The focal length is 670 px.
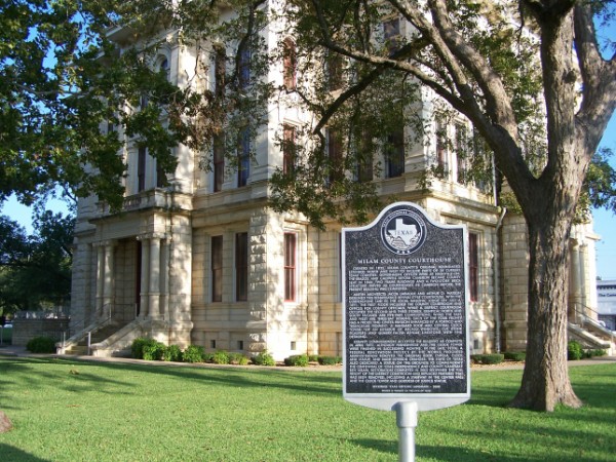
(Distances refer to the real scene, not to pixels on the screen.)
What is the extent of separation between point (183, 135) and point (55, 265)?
34.4m

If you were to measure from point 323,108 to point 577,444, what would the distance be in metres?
13.4

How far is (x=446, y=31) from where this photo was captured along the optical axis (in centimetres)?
1298

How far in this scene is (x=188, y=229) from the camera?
99.0 ft

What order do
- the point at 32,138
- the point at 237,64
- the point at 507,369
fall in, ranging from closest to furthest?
the point at 32,138, the point at 237,64, the point at 507,369

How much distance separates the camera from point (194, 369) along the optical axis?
21.7m

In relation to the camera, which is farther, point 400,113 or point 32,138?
point 400,113

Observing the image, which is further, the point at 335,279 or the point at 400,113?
the point at 335,279

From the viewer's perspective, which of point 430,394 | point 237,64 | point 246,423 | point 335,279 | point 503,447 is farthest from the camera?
point 335,279

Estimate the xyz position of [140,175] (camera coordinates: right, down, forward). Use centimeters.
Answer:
(-823, -274, 3309)

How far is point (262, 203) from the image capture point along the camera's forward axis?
26562 millimetres

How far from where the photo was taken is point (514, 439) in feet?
29.1

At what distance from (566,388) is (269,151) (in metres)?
17.7

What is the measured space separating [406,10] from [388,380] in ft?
30.5

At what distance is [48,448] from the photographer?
8.52 m

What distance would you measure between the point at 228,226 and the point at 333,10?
1397 centimetres

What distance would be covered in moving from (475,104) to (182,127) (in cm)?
682

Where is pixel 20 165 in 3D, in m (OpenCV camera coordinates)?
(-5.50, -1.24, 12.88)

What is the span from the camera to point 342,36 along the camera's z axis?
20016mm

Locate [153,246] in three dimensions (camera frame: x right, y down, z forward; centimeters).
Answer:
(-673, 69, 2941)

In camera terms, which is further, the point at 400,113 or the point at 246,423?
the point at 400,113

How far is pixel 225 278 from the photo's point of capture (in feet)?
95.5

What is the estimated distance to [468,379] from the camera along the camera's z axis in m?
5.93
